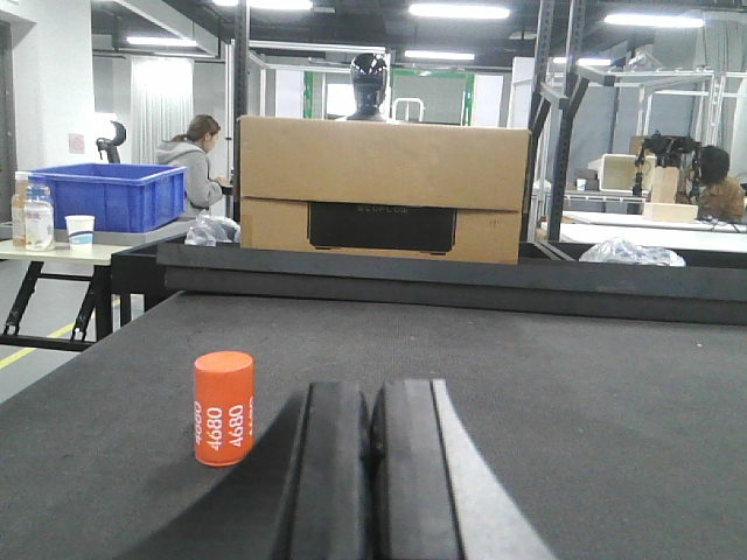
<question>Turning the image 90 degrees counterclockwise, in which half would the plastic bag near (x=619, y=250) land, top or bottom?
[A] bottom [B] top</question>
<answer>[B]</answer>
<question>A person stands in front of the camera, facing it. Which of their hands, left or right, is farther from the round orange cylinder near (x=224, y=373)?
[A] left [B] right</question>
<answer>[A]</answer>
